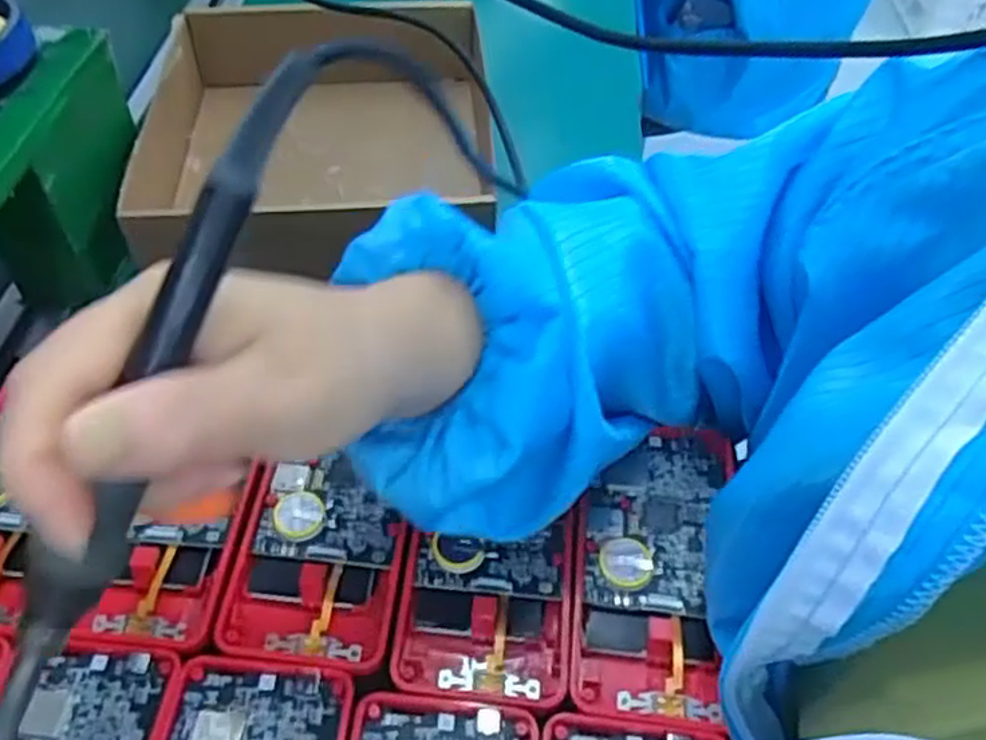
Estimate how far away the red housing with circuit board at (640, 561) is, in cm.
33.2
